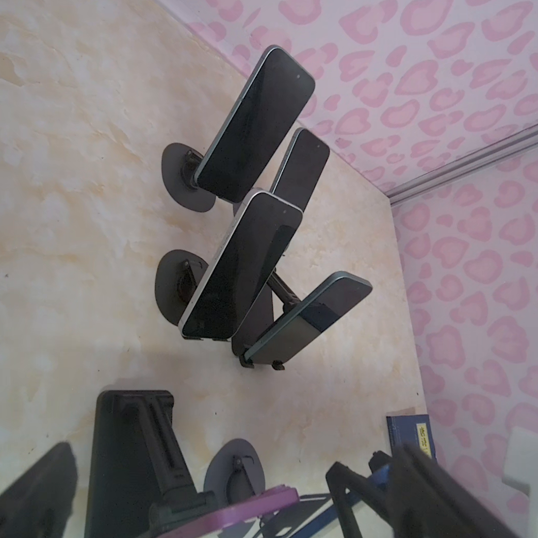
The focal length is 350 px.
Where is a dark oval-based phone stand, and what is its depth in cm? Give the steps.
Location: (181, 158)
Opposite edges: (174, 143), (197, 211)
Span in the image = sqrt((197 - 174)**2 + (211 - 143)**2) = 72 px
True span ~ 8.4 cm
Distance = focal length * true span / span in the image = 350 * 8.4 / 72 = 40.8 cm
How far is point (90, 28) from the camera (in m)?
0.39
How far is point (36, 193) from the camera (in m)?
0.30
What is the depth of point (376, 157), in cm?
81.5
